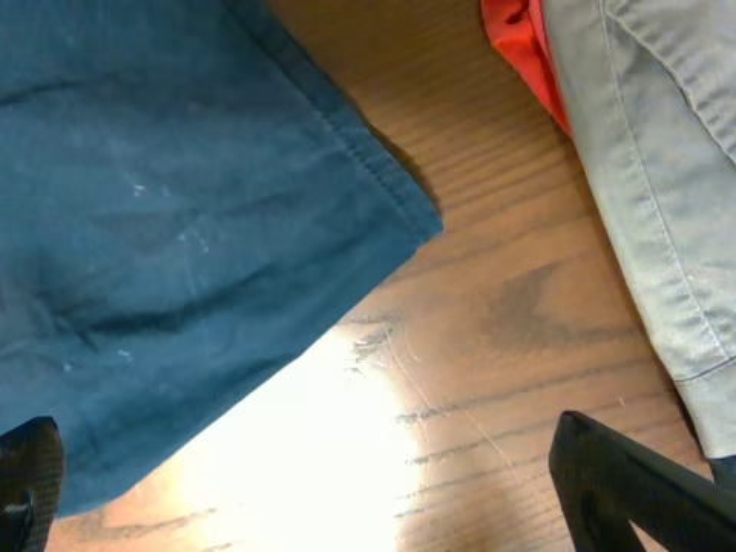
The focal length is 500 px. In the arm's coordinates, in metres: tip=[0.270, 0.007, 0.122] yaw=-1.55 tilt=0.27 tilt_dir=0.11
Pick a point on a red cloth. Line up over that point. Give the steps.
Red cloth: pixel (515, 40)
Where the gripper would land: (310, 304)
Gap right in the image ≈ 0.080 m
Gap up in the image ≈ 0.111 m
Image right, in the arm's axes = (cos(yaw), sin(yaw)) = (cos(-1.55), sin(-1.55)) = (0.021, -1.000)
Image up, in the arm's axes = (-sin(yaw), cos(yaw)) = (1.000, 0.021)
Move = gap right × image right + gap up × image up = 0.080 × (0.021, -1.000) + 0.111 × (1.000, 0.021) = (0.113, -0.078) m
New position = tip + move = (0.270, 0.007) + (0.113, -0.078) = (0.383, -0.071) m
Length of the move = √(0.113² + (-0.078)²) = 0.137 m
Lined up to begin with (within 0.02 m)? 0.137 ≥ 0.02, so no
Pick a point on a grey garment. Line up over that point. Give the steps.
Grey garment: pixel (676, 68)
Where the gripper would land: (310, 304)
Gap right in the image ≈ 0.135 m
Gap up in the image ≈ 0.097 m
Image right, in the arm's axes = (cos(yaw), sin(yaw)) = (cos(-1.55), sin(-1.55)) = (0.021, -1.000)
Image up, in the arm's axes = (-sin(yaw), cos(yaw)) = (1.000, 0.021)
Move = gap right × image right + gap up × image up = 0.135 × (0.021, -1.000) + 0.097 × (1.000, 0.021) = (0.100, -0.133) m
New position = tip + move = (0.270, 0.007) + (0.100, -0.133) = (0.370, -0.126) m
Length of the move = √(0.100² + (-0.133)²) = 0.166 m
Lined up to begin with (within 0.02 m)? 0.166 ≥ 0.02, so no
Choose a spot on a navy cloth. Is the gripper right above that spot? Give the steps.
Navy cloth: pixel (117, 201)
Where the gripper would land: (310, 304)
Gap right in the image ≈ -0.087 m
Gap up in the image ≈ 0.047 m
Image right, in the arm's axes = (cos(yaw), sin(yaw)) = (cos(-1.55), sin(-1.55)) = (0.021, -1.000)
Image up, in the arm's axes = (-sin(yaw), cos(yaw)) = (1.000, 0.021)
Move = gap right × image right + gap up × image up = -0.087 × (0.021, -1.000) + 0.047 × (1.000, 0.021) = (0.045, 0.088) m
New position = tip + move = (0.270, 0.007) + (0.045, 0.088) = (0.315, 0.095) m
Length of the move = √(0.045² + 0.088²) = 0.099 m
Lined up (within 0.02 m)? 0.099 ≥ 0.02, so no
